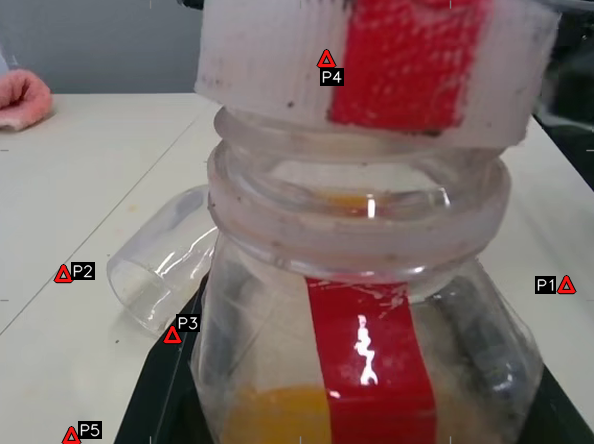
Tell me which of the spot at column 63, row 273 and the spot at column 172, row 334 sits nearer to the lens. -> The spot at column 172, row 334.
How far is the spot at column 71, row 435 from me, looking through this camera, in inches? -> 7.5 inches.
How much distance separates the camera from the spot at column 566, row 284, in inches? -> 10.0 inches.
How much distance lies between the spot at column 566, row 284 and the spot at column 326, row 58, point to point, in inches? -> 9.9 inches.
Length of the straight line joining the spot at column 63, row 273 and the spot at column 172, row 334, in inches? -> 10.5 inches.
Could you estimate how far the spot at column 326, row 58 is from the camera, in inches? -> 2.7 inches.
